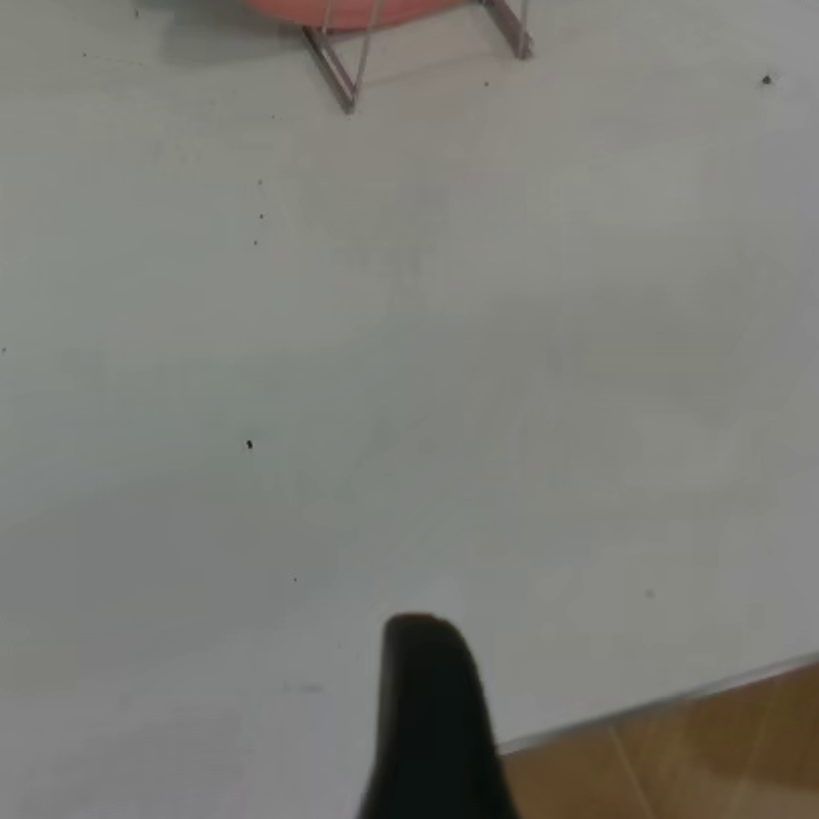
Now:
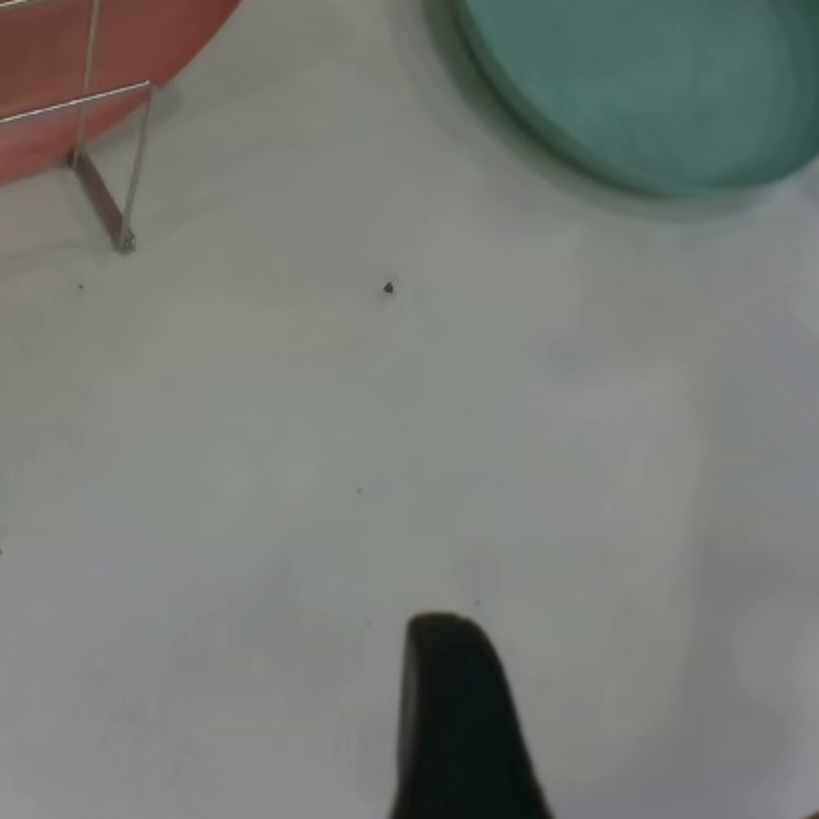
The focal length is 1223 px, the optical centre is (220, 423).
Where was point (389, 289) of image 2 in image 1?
[767, 81]
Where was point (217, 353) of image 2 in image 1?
[602, 130]
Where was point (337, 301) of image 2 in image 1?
[716, 90]
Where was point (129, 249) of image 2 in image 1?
[527, 55]
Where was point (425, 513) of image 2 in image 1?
[800, 253]
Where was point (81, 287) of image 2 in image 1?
[486, 85]
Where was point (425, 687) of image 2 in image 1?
on the gripper
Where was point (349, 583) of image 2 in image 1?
[723, 303]
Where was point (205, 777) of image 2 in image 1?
[584, 435]
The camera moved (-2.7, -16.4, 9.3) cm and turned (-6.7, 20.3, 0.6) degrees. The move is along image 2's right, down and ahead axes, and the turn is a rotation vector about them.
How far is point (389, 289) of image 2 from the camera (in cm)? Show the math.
In image 1: (767, 81)
Lens distortion: small
Corrected for the turn = (767, 81) rotated by (6.7, -20.3, -0.6) degrees = (308, -46)
Disparity in y = -46 - 289 = -335 px
Pixels from centre = -46 - 423 = -469 px
Depth = (focal length * move down - pixels from centre * move ahead) / disparity = (1223 * (-16.4) - (-469) * 9.3) / (-335) = (-20057.2 - (-4361.7)) / (-335) = -15695.5 / (-335) = 46.9 cm
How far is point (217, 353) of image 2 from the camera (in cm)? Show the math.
In image 1: (602, 130)
Lens distortion: small
Corrected for the turn = (602, 130) rotated by (6.7, -20.3, -0.6) degrees = (158, -12)
Disparity in y = -12 - 353 = -365 px
Pixels from centre = -12 - 423 = -435 px
Depth = (focal length * move down - pixels from centre * move ahead) / disparity = (1223 * (-16.4) - (-435) * 9.3) / (-365) = (-20057.2 - (-4045.5)) / (-365) = -16011.7 / (-365) = 43.9 cm
